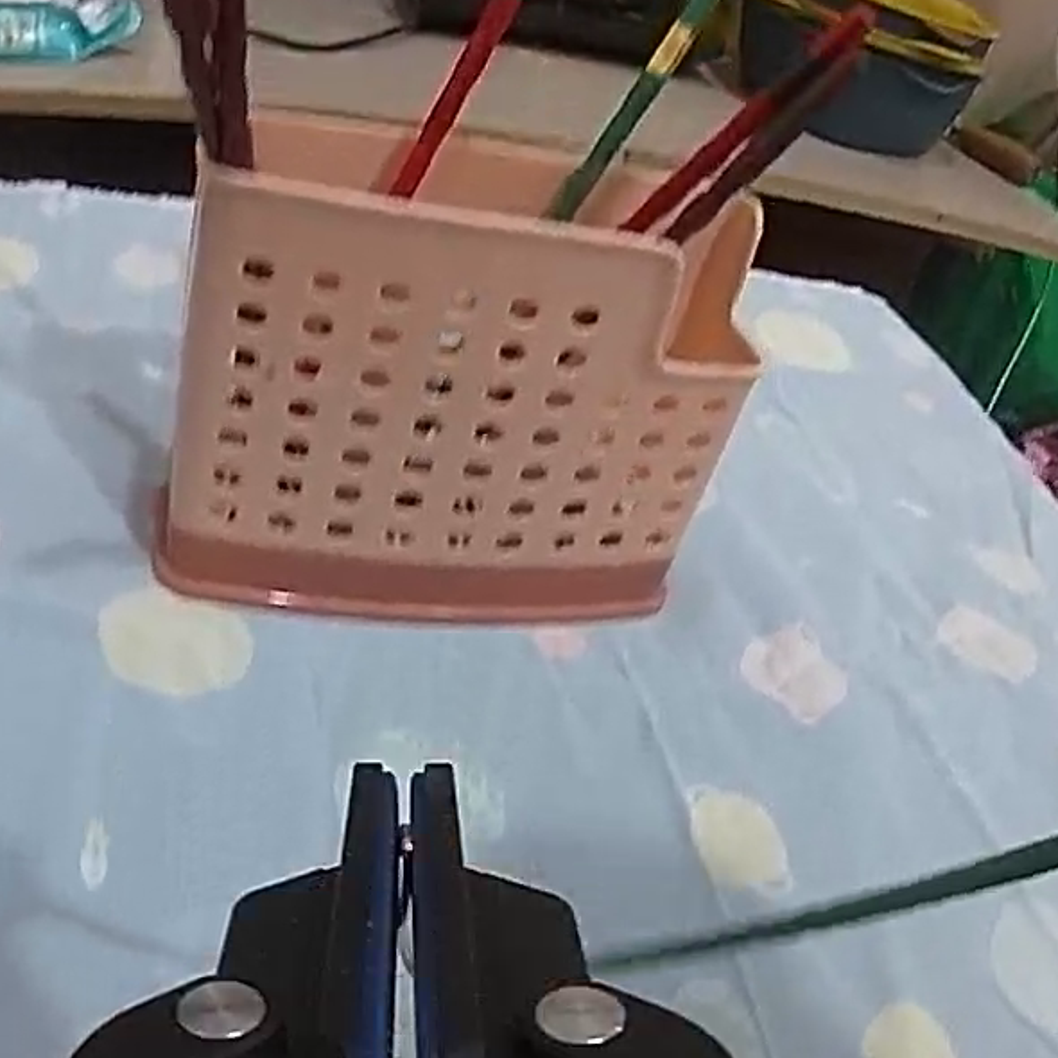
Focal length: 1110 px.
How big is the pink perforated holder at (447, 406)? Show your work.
Physical span ≈ 16.0 cm
Opposite edges: (438, 619), (494, 140)
Apparent span = √((494 - 438)² + (619 - 140)²) = 482 px
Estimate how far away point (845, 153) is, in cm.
85.8
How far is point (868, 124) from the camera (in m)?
0.851
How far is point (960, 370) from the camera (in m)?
1.031
